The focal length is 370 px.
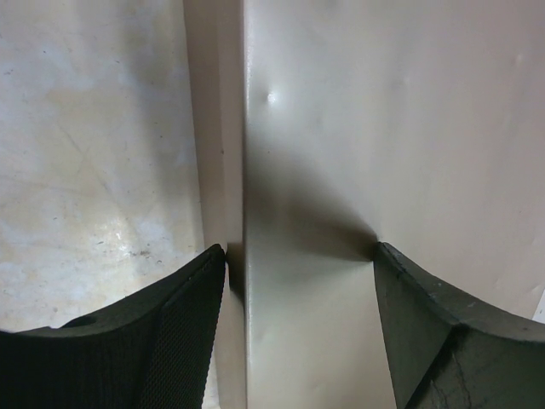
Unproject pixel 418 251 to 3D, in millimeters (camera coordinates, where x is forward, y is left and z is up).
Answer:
(155, -63, -20)

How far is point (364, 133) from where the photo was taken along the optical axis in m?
0.117

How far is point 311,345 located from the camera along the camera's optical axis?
149mm

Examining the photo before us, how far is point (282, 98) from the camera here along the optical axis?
0.102 m

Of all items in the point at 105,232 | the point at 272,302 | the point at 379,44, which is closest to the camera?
the point at 379,44

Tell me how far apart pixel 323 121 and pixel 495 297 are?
165 mm

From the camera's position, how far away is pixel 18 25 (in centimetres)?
12.7

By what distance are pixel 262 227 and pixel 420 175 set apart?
0.212 ft

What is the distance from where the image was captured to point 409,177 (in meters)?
0.134

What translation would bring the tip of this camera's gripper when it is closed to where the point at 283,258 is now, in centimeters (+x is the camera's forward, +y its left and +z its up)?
(-2.4, 0.7, 0.1)

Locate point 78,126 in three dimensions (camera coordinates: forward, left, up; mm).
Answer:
(146, 74, 30)

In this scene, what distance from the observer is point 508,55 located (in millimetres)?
131

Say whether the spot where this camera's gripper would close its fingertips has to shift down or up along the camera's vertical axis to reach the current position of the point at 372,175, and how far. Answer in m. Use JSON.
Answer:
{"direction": "up", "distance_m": 0.030}

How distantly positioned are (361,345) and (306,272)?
5.7 cm

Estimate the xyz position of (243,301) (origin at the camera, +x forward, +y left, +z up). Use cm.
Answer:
(12.9, 1.0, -3.4)

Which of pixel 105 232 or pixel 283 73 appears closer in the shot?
pixel 283 73

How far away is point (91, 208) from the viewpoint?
0.528ft

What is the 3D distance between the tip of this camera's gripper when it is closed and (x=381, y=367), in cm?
8.0

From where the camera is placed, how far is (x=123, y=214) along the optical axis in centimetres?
16.8

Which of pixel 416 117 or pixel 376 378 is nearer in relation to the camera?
pixel 416 117

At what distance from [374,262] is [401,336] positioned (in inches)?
1.54

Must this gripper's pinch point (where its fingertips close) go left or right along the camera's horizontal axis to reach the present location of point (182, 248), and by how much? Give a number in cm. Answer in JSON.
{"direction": "left", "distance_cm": 5.6}

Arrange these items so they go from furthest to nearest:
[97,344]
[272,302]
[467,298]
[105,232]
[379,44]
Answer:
1. [105,232]
2. [272,302]
3. [379,44]
4. [467,298]
5. [97,344]

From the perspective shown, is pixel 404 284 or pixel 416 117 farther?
pixel 416 117

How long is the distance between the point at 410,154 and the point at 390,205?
20 mm

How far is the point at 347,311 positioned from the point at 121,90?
0.126 meters

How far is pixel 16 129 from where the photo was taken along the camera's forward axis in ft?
0.455
